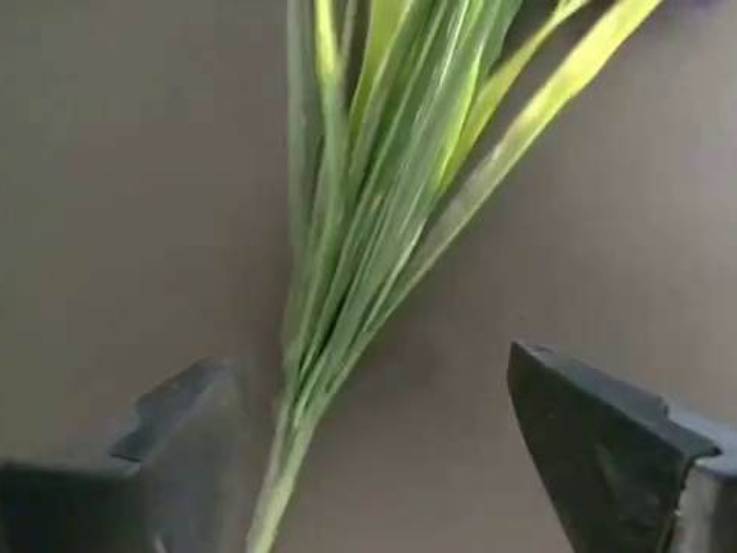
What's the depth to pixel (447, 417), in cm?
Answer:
13.1cm.
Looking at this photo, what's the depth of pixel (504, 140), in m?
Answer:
0.119m.
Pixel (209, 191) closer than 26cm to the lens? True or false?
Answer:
True.
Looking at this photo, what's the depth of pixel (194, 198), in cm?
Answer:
13.3cm.
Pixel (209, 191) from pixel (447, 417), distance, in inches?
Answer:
3.4in.
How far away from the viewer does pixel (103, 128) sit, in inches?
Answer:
5.3in.
